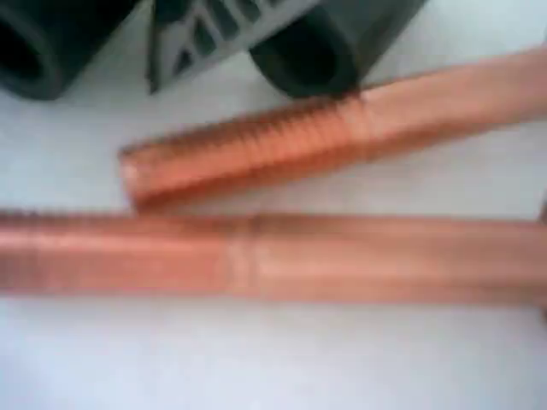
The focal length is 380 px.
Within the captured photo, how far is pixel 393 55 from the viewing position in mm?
115

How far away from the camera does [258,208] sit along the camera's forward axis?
0.134 metres

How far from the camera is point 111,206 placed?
0.130 m

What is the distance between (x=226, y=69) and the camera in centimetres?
11.3
